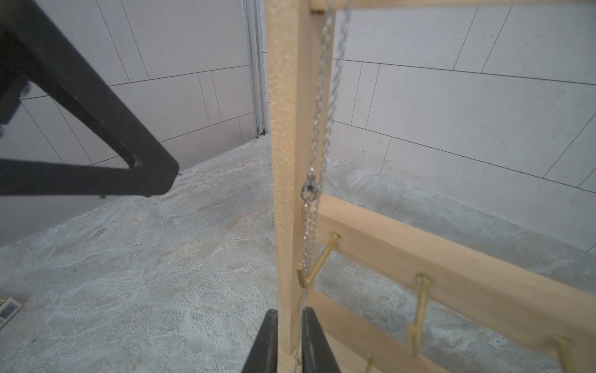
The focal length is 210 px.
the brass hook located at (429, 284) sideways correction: 5.7 cm to the right
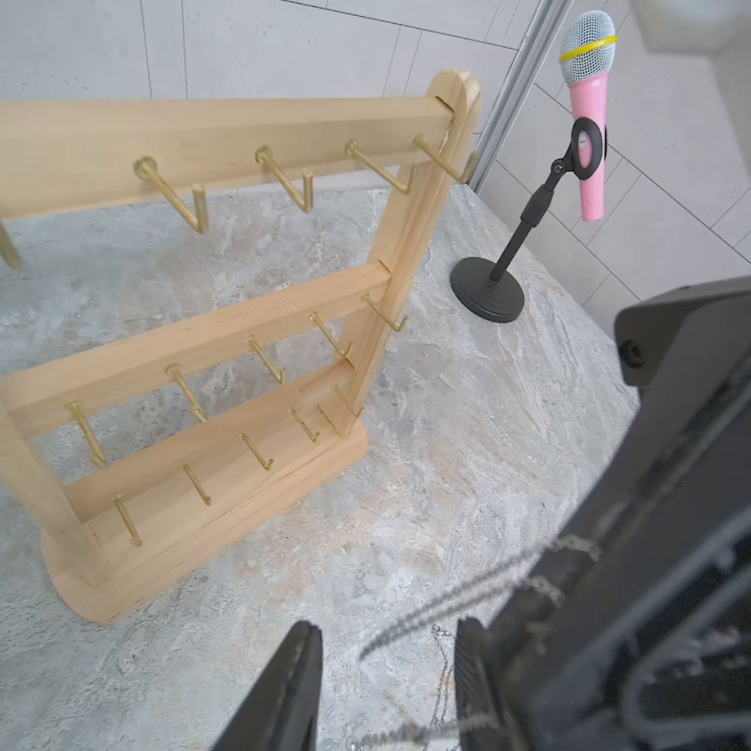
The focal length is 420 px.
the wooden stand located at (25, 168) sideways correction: 9.1 cm to the left
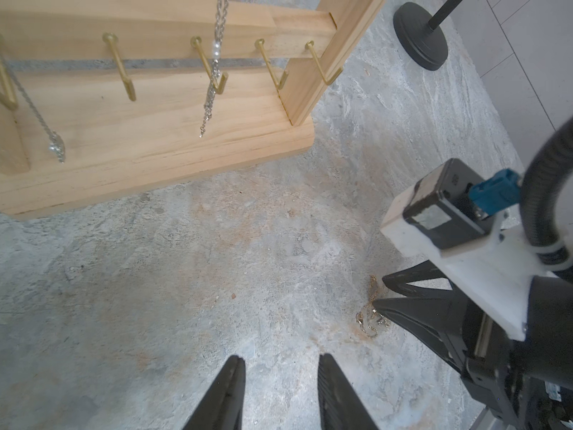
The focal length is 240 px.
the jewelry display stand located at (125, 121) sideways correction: 11.2 cm to the left
